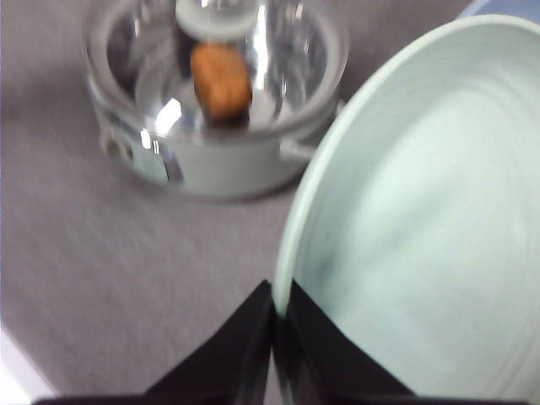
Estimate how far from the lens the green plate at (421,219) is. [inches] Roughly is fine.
6
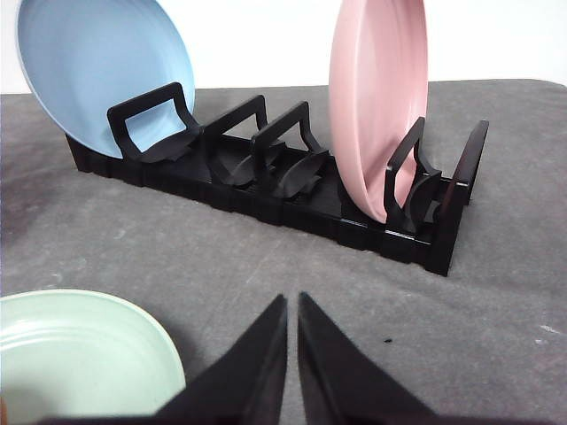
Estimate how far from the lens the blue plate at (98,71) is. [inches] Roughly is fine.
17
